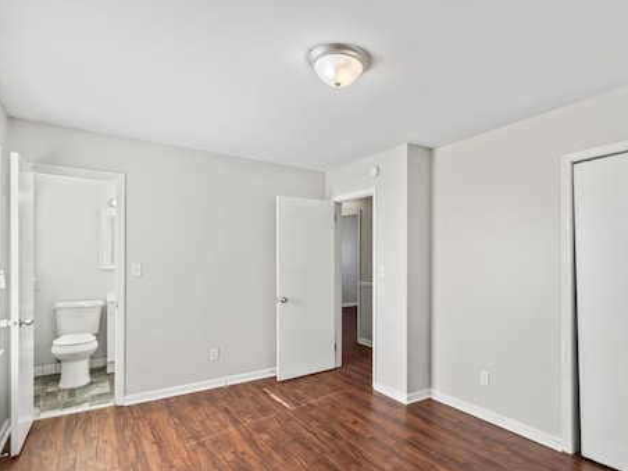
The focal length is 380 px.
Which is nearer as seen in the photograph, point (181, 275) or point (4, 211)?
point (4, 211)

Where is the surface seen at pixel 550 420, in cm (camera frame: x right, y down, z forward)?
(170, 133, 251)

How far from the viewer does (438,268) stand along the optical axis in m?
3.54

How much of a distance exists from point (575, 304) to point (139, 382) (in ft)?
12.1

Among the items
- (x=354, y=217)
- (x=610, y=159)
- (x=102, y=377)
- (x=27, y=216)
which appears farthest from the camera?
(x=354, y=217)

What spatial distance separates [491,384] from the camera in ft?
9.68

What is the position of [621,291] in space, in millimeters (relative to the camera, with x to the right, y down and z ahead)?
(1949, 352, 2200)

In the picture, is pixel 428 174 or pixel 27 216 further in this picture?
pixel 428 174

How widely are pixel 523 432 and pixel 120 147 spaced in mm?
4128

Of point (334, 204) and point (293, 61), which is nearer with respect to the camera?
point (293, 61)

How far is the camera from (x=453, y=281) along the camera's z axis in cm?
337

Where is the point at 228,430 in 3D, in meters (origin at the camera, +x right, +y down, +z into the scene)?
(-0.65, 1.51, 2.97)

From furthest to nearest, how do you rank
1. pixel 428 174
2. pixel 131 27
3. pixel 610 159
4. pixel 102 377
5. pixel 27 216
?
pixel 102 377 > pixel 428 174 > pixel 27 216 > pixel 610 159 > pixel 131 27

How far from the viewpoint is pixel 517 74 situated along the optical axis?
7.03 feet

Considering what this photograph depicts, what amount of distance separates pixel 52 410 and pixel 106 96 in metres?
2.68

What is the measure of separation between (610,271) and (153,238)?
3.71 meters

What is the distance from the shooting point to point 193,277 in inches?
153

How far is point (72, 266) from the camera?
4603 mm

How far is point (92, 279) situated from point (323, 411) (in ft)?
10.4

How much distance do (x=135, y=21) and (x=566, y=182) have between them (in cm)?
271

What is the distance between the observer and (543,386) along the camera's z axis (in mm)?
2569

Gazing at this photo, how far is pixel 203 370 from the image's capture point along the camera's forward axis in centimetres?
389

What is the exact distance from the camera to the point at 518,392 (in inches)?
108
